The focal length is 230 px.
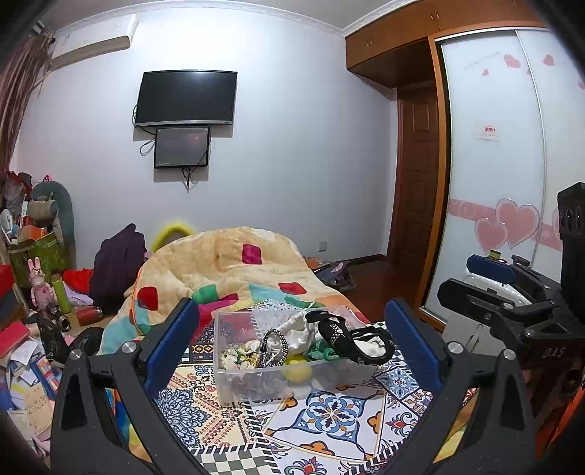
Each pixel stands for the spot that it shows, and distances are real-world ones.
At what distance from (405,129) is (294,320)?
2.374 m

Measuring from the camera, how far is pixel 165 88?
1126 mm

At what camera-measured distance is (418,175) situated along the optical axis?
1912 millimetres

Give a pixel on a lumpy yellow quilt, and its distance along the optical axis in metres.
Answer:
(227, 267), 0.833 metres

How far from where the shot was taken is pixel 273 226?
1.847m

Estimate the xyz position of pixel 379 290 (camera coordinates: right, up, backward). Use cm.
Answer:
(76.5, -48.2, -185.2)

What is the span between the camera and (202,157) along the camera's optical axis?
139.7 centimetres

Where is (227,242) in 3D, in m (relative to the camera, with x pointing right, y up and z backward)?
(-0.270, -0.026, -0.899)

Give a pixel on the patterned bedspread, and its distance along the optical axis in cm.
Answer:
(329, 413), 23.8 cm

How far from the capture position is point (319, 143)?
181.8cm

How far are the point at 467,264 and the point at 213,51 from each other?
1.976 metres

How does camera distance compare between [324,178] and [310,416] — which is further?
[324,178]

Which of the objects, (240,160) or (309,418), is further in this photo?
(240,160)

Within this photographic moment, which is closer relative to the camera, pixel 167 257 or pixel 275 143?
pixel 167 257

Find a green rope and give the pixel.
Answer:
(324, 353)

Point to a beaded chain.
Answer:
(272,347)

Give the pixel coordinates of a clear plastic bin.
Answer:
[256, 380]

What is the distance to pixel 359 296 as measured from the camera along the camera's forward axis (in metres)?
1.730

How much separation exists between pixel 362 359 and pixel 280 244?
80.3 cm

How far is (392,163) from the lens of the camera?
7.241 feet

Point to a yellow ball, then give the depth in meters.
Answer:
(298,371), 0.256 meters

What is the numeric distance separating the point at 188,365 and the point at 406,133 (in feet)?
8.244

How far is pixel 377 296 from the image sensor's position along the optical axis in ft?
5.724
